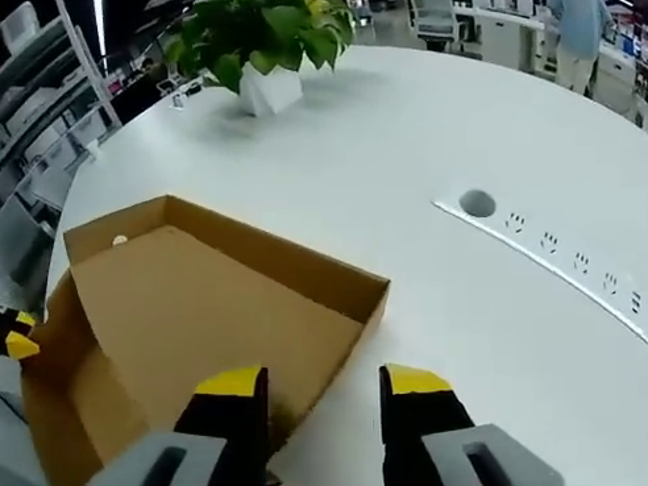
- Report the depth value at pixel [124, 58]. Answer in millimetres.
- 3612 mm
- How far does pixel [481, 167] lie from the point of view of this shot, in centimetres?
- 28.7 cm
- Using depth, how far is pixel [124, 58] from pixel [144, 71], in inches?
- 32.9 in
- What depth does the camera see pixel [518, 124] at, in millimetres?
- 332 mm
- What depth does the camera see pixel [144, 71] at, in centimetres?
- 372.0 cm
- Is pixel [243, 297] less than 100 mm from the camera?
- No
